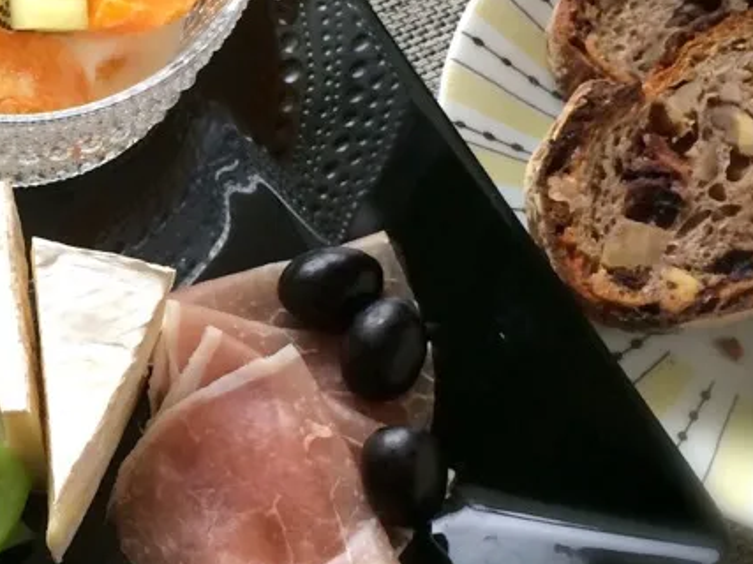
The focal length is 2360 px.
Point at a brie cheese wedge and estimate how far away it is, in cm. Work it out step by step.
Pixel: (90, 367)
Endpoints: (62, 557), (104, 254)
Apparent size = √((104 - 62)² + (557 - 254)²) = 306 px
True size ≈ 6.1 cm
Distance from the camera = focal length × true size / apparent size = 2360 × 6.1 / 306 = 47.0 cm
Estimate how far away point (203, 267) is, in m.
0.51
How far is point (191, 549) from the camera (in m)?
0.46
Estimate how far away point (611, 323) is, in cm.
47.0
